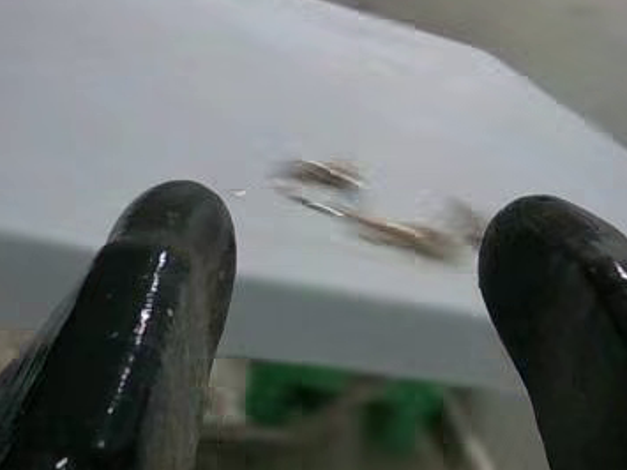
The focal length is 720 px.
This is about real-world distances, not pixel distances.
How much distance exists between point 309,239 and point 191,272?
24.8 centimetres

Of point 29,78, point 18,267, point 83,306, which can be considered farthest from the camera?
point 29,78

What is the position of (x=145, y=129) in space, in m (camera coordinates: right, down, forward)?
(-0.086, -0.055, 0.368)

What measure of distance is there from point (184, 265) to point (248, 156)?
0.31 metres

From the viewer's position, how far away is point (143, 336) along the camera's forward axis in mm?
66

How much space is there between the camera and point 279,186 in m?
0.36

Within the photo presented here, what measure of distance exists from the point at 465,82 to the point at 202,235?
2.534 feet

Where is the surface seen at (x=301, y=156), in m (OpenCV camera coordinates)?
(-0.007, -0.046, 0.412)

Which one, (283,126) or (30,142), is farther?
(283,126)

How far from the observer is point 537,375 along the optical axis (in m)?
0.09

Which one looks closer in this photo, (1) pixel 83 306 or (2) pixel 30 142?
(1) pixel 83 306

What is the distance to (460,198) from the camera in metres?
0.44

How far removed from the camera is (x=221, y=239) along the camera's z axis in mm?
98

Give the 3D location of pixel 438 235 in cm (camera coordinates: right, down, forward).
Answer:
(6.5, 0.0, 37.6)

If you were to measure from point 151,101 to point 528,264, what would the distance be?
34.7 cm

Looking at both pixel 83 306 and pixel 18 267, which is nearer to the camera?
pixel 83 306

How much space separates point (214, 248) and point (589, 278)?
4.5 centimetres

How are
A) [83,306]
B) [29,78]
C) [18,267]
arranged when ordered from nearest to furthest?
[83,306]
[18,267]
[29,78]

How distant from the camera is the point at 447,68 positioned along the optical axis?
2.804 ft

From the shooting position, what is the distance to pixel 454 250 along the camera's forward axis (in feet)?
1.21

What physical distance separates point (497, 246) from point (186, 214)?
0.04m

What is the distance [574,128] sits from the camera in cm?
81.9

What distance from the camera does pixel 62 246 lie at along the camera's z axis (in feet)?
0.85
